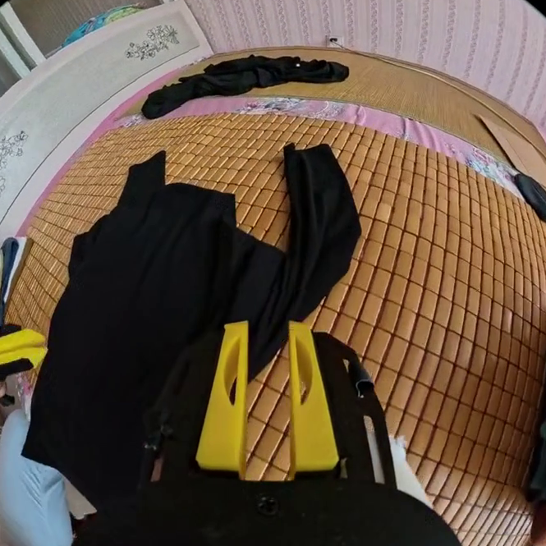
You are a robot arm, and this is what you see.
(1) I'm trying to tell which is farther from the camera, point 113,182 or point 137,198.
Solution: Point 113,182.
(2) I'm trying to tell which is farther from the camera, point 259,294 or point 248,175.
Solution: Point 248,175.
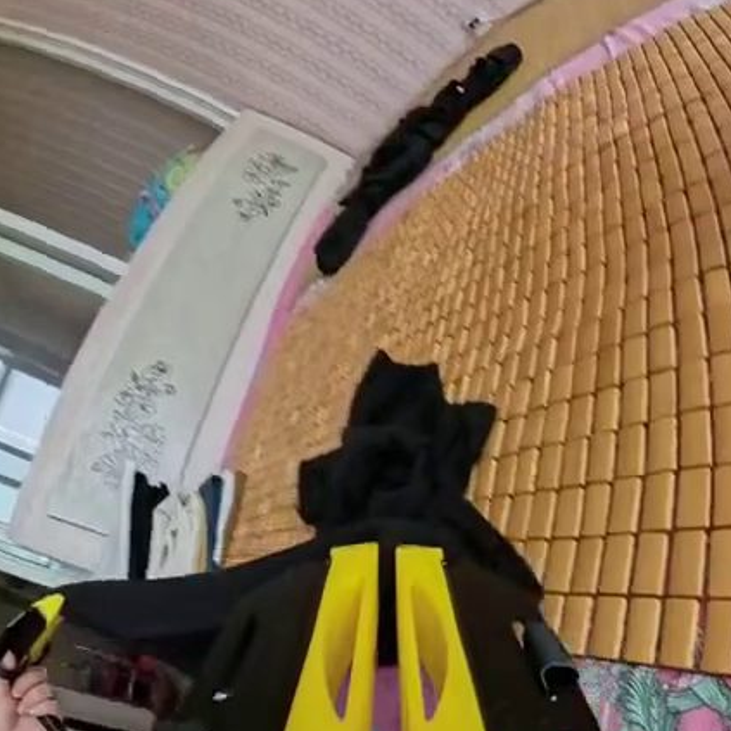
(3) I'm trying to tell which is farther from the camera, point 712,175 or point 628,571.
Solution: Point 712,175.
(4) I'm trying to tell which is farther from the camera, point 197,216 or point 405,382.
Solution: Point 197,216.
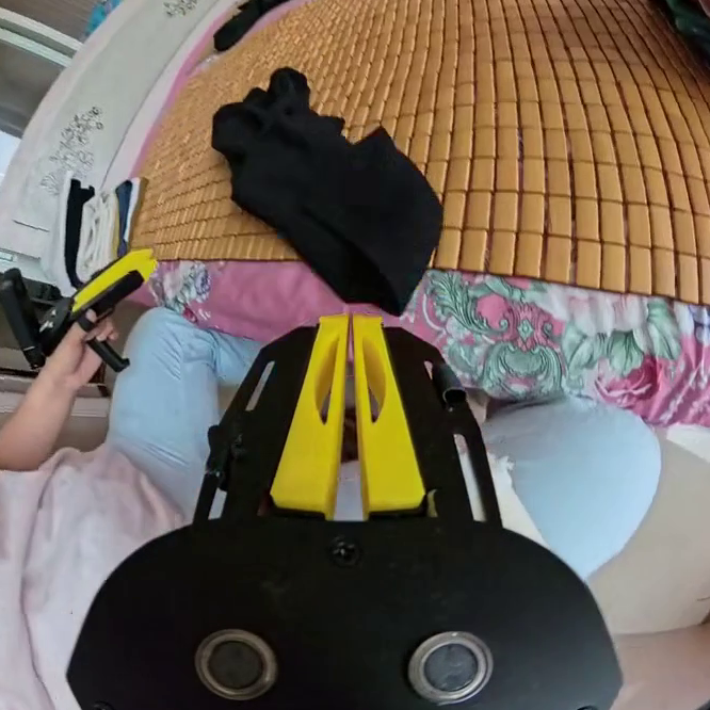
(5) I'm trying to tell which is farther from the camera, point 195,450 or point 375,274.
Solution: Point 195,450.
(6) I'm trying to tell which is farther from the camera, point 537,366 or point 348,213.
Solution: Point 348,213.
